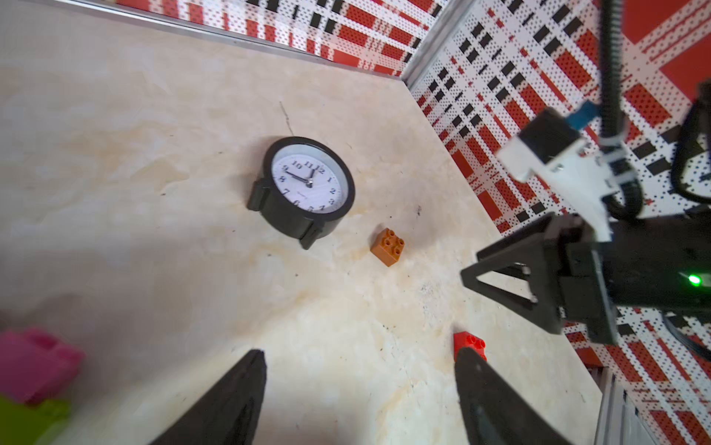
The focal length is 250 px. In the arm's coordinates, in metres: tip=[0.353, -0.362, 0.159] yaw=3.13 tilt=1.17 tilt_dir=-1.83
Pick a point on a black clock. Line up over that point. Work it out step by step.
Black clock: pixel (303, 190)
Spot straight below the gripper: (267, 389)
Error right in the picture ≈ -0.004 m
Error up in the picture ≈ 0.169 m
Picture right, in the arm's axes = (cos(yaw), sin(yaw)) = (cos(3.13), sin(3.13)) = (-1.000, 0.012)
Picture up, in the arm's axes = (-sin(yaw), cos(yaw)) = (-0.012, -1.000)
Move = error right × picture right + error up × picture up = -0.004 × (-1.000, 0.012) + 0.169 × (-0.012, -1.000) = (0.002, -0.169) m
New position = tip + move = (0.353, -0.362) + (0.002, -0.169) = (0.355, -0.531) m
Length of the move = √(0.002² + (-0.169)²) = 0.169 m
Lined up before moving (within 0.02 m)? 0.169 ≥ 0.02, so no
